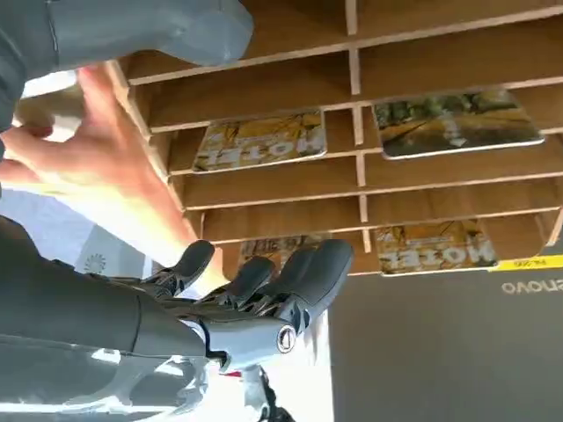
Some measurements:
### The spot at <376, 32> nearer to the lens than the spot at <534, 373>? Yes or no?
Yes

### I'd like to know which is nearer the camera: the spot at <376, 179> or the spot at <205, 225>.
spot at <376, 179>

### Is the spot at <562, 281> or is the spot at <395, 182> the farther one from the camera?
spot at <562, 281>

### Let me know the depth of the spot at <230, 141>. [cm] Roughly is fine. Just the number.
16

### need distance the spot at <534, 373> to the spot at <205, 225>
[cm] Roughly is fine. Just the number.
27

